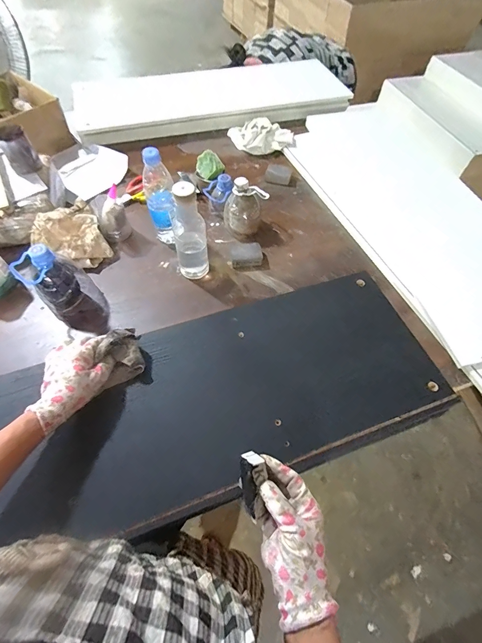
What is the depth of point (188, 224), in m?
0.60
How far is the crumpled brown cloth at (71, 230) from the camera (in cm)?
70.8
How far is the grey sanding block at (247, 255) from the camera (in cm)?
73.8
